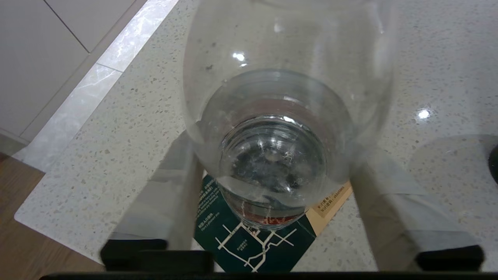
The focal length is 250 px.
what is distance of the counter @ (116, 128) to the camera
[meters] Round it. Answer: 0.25 m.
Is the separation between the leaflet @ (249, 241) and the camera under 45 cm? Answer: Yes.
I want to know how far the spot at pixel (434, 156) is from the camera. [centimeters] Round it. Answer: 23 cm.
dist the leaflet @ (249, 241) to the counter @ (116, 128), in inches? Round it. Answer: 7 in.
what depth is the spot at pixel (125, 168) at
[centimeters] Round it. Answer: 24 cm.
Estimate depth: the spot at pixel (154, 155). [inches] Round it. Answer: 9 in.
